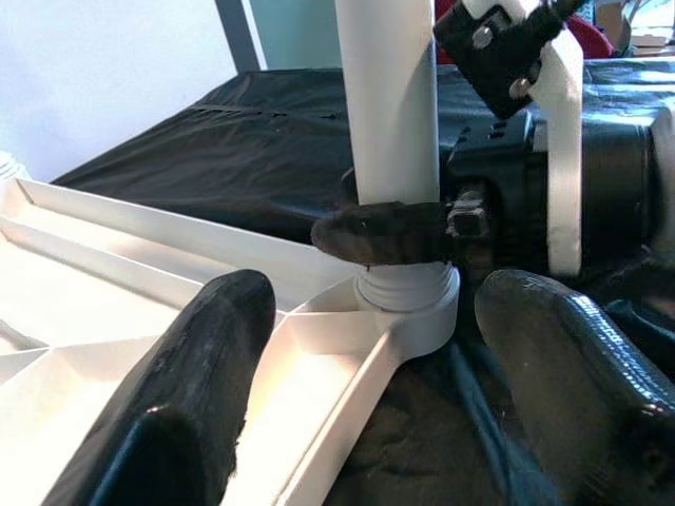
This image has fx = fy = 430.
1. Is the spot at pixel (x=140, y=247) set back farther from the camera than the spot at pixel (x=629, y=129)?
Yes
2. Can you estimate how far the spot at pixel (x=449, y=479) is from the spot at pixel (x=391, y=49), in centimetres? Number only.
16.5
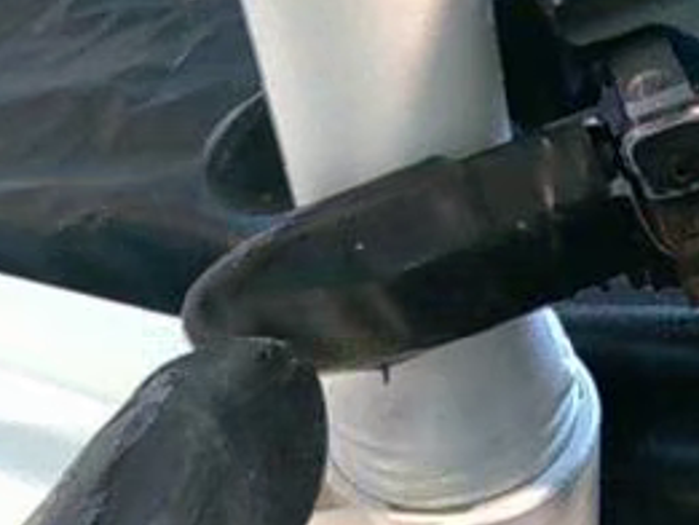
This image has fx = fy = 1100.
3. Is the spot at pixel (x=293, y=467) set back farther from the camera than the spot at pixel (x=28, y=397)?
No
4. Can you estimate how far the spot at pixel (x=354, y=218) is from the spot at pixel (x=164, y=432), in centimetres? Number only.
7.8
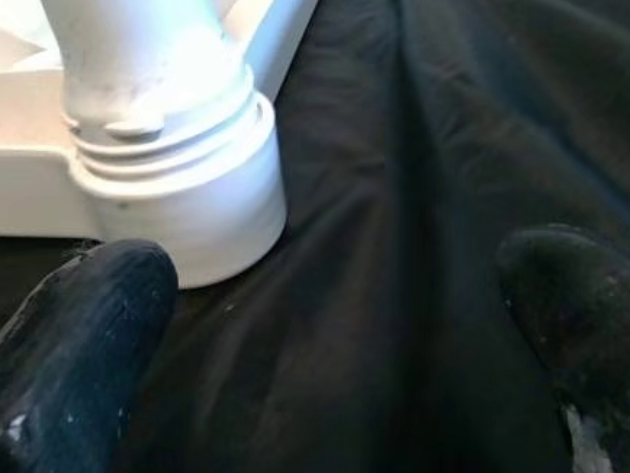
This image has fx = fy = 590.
5. Is the spot at pixel (x=386, y=189) set back farther from the camera than the spot at pixel (x=367, y=450)?
Yes
6. Can you estimate how far the spot at pixel (x=381, y=99) is from the spot at pixel (x=579, y=145), in centimetres? Number only.
7.4
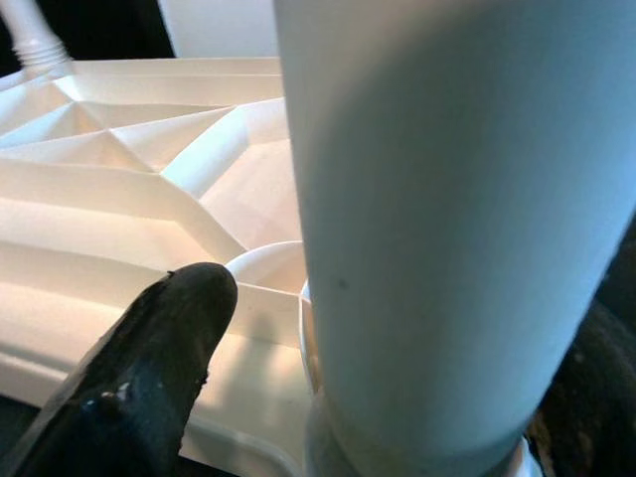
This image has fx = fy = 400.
7. Is the spot at pixel (x=361, y=126) set back farther from the camera than the spot at pixel (x=153, y=241)?
No
8. Can you estimate how far the spot at pixel (x=351, y=183) is from the spot at pixel (x=153, y=241), in centimetres? Number only.
17.6
